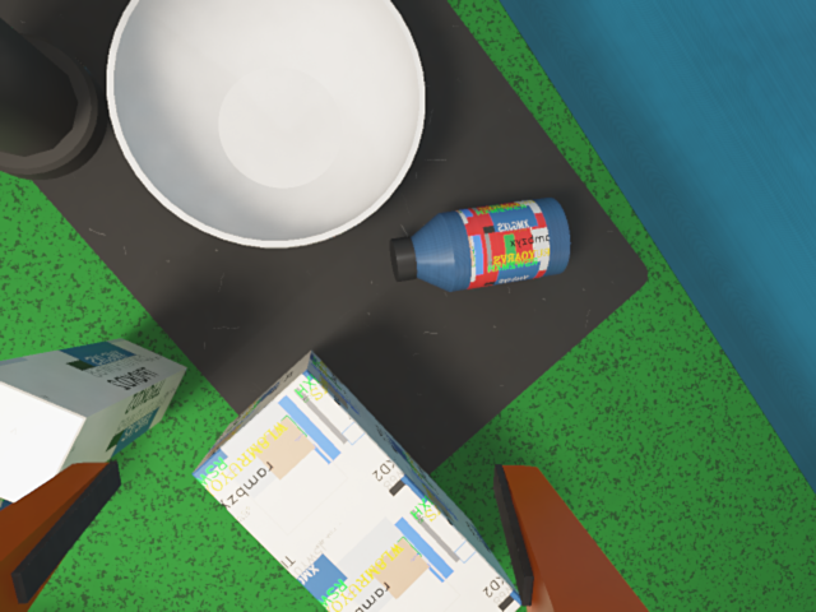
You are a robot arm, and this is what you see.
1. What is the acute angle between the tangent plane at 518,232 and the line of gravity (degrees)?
About 81 deg.
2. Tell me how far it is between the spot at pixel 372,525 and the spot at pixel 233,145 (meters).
About 0.266m.
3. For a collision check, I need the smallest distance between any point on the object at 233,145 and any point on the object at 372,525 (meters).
About 0.069m.
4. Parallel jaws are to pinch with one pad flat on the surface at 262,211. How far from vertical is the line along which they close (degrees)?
About 41 deg.
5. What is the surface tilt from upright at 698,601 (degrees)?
About 90 deg.
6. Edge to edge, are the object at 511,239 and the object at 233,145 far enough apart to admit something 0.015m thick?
Yes.
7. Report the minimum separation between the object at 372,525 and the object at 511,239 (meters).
About 0.076m.
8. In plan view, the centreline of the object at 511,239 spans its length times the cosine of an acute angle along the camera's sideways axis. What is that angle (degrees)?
About 9 deg.
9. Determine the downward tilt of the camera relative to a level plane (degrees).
About 81 deg.
